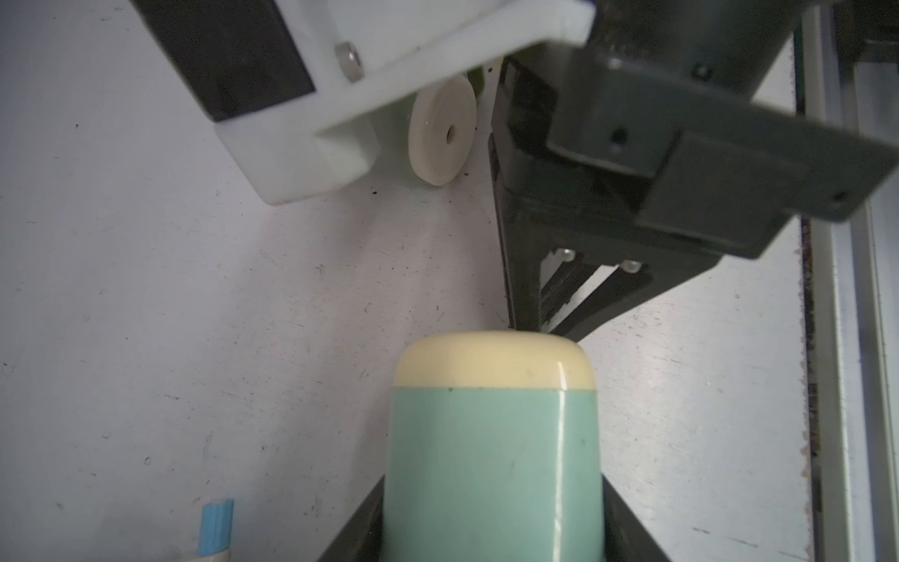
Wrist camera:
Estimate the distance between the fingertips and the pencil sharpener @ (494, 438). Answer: 3.4 cm
